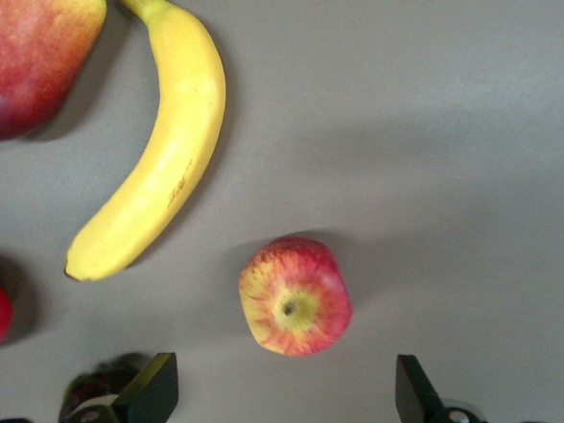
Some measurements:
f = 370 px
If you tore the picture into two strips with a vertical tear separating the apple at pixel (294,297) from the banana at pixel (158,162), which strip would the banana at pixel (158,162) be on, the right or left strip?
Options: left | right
left
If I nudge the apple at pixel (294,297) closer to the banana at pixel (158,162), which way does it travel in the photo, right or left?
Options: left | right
left
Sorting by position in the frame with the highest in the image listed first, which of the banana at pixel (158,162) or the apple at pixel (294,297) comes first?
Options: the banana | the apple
the banana
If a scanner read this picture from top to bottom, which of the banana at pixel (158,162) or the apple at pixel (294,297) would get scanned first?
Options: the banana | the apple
the banana
